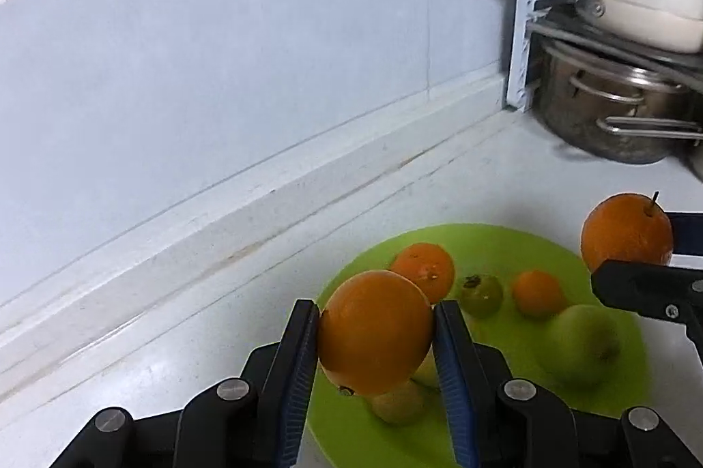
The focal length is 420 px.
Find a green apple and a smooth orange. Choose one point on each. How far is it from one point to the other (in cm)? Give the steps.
Green apple: at (579, 346), depth ≈ 20.4 cm
Smooth orange: at (374, 337), depth ≈ 10.3 cm
Difference in the image plane ≈ 12.2 cm
Depth difference = 20.4 - 10.3 = 10.1 cm
Straight-line distance = √(difference in the image plane² + depth difference²) = √(12.2² + 10.1²) = 15.8 cm
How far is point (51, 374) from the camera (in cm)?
23.4
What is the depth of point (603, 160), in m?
0.427
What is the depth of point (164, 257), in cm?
28.5
